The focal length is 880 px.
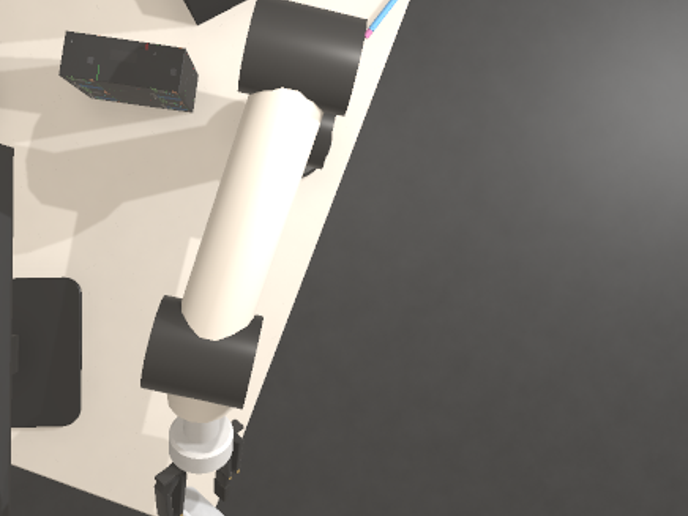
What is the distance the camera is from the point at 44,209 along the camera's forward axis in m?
1.32

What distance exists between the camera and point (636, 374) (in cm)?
204.4

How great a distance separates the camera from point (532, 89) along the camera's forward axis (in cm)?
200.2

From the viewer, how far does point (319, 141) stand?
3.641 ft

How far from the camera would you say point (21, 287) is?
131.2 centimetres

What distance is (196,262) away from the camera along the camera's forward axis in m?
0.95

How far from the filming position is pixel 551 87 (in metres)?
2.00

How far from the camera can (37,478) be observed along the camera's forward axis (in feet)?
6.37
